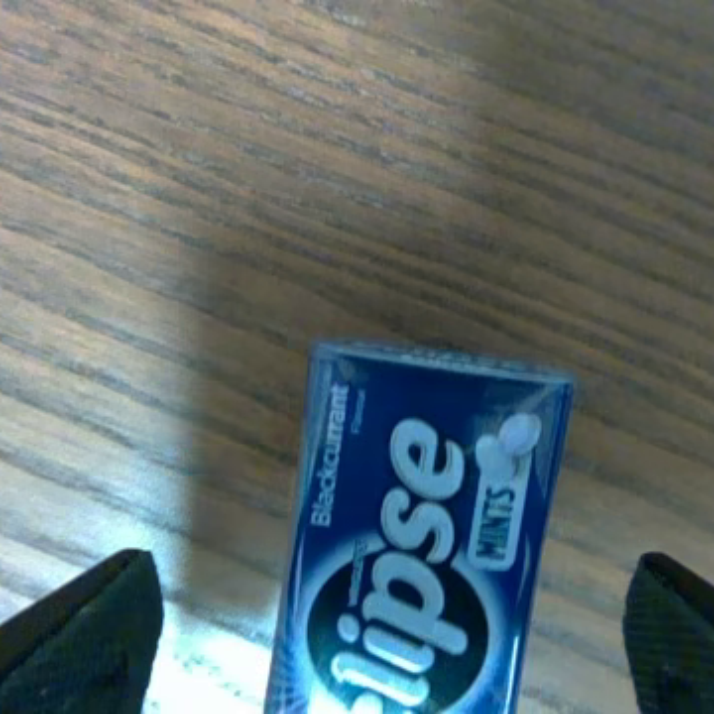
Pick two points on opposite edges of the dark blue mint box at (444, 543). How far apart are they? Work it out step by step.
Physical size: about 3.5 cm
Edges: (295, 524), (537, 556)
Size in the image = sqrt((537 - 295)^2 + (556 - 524)^2) = 244 px
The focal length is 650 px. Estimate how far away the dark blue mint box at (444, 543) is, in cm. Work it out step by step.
Distance = focal length * physical size / size in the image = 650 * 3.5 / 244 = 9.3 cm
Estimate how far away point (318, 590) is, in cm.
9.3
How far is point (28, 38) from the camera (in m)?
0.111
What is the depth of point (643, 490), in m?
0.115
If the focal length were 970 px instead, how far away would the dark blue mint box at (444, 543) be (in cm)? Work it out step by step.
Distance = focal length * physical size / size in the image = 970 * 3.5 / 244 = 13.9 cm
